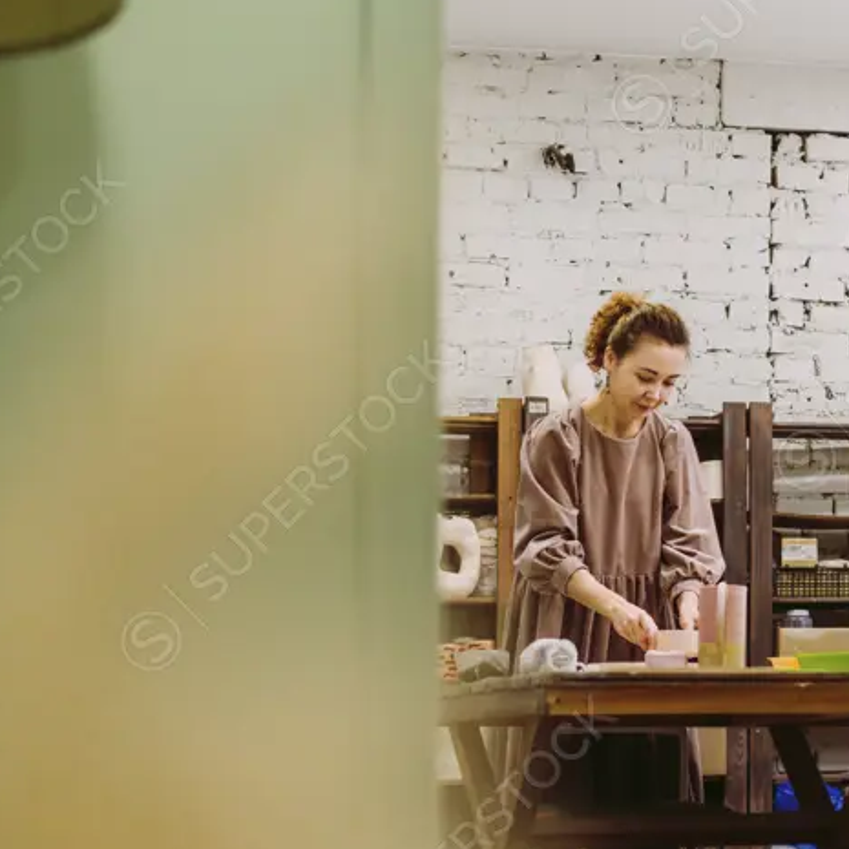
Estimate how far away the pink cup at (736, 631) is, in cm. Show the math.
Edge pixels: (735, 584), (734, 668)
Real size ≈ 17.0 cm
Size in pixels = √((735 − 734)² + (668 − 584)²) = 84 px
Focal length ≈ 1740 px
Distance = focal length × real size ÷ size in pixels = 1740 × 17.0 ÷ 84 = 352.1 cm
